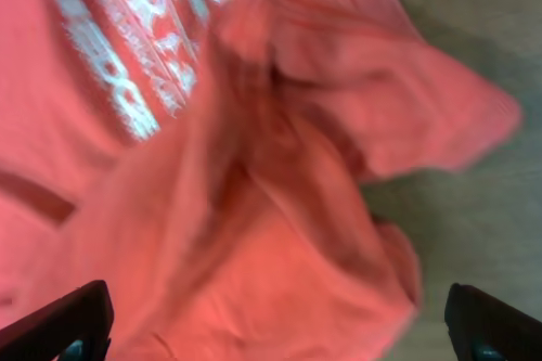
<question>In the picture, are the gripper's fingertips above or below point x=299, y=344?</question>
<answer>above</answer>
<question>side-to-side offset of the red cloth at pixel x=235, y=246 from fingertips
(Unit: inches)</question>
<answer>1.0 left</answer>
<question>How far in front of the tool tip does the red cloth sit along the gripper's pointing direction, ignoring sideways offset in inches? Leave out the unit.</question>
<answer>2.9</answer>
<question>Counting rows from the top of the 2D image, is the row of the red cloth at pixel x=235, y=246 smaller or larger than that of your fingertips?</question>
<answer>smaller</answer>
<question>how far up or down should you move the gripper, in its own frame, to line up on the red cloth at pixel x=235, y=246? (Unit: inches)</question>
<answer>1.5 down</answer>
